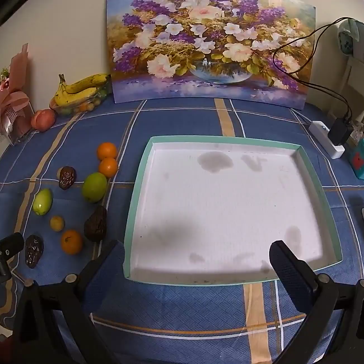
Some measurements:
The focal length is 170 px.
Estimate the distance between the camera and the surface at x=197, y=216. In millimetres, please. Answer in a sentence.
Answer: I'd say 232 mm.
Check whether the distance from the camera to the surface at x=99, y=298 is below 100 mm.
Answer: Yes
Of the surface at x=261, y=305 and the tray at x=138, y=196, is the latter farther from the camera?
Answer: Yes
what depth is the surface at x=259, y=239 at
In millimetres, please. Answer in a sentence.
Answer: The depth is 205 mm.
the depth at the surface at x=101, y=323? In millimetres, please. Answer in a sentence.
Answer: The depth is 143 mm.
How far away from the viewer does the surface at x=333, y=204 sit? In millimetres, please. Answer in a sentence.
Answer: It's roughly 225 mm from the lens.
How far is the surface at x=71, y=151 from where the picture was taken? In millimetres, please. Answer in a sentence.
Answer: That's 336 mm.
